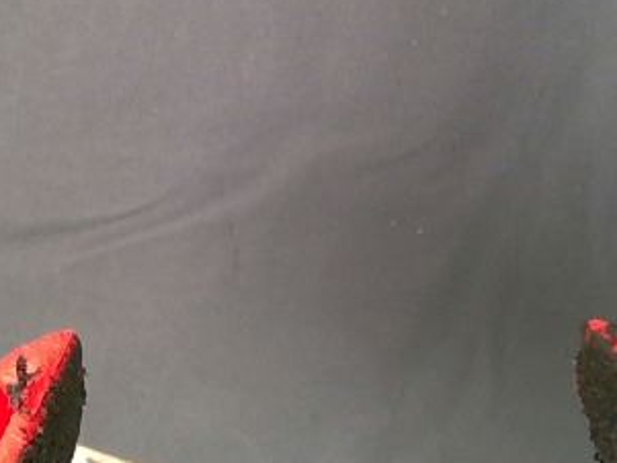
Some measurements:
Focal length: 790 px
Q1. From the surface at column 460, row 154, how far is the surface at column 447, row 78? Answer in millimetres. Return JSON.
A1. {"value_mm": 24}

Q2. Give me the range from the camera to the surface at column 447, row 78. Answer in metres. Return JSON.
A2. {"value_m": 0.226}

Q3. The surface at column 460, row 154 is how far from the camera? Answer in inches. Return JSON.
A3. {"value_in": 9.3}

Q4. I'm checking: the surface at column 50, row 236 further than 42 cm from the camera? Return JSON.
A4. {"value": false}

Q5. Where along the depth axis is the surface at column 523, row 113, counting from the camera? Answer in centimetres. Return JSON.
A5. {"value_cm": 23.1}

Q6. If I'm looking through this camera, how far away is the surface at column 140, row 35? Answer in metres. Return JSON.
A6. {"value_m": 0.218}

